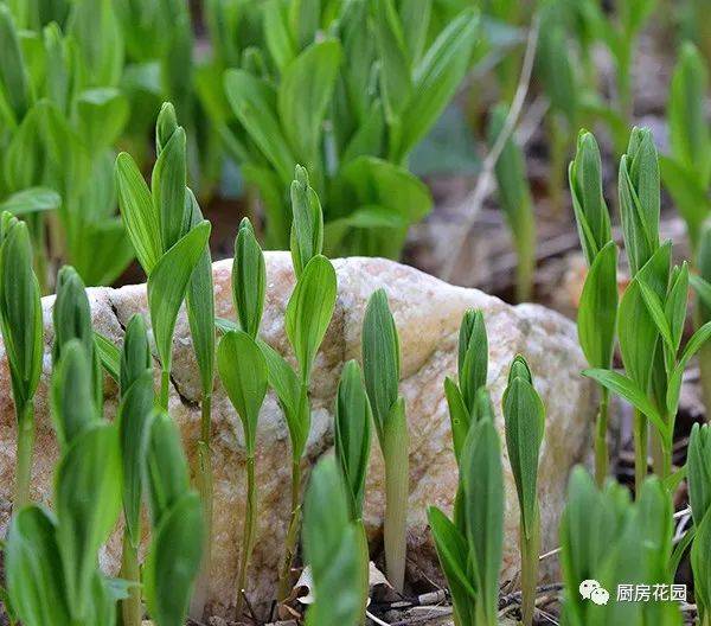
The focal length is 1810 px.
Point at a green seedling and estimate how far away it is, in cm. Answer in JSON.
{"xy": [173, 278], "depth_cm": 64.0}
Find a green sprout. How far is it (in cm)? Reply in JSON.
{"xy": [303, 344], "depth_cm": 66.5}
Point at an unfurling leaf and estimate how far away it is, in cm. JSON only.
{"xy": [353, 434], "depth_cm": 63.4}
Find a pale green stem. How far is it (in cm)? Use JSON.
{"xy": [206, 508], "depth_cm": 67.0}
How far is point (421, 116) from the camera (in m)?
0.86
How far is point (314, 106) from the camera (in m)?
0.82
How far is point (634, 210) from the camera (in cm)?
67.7
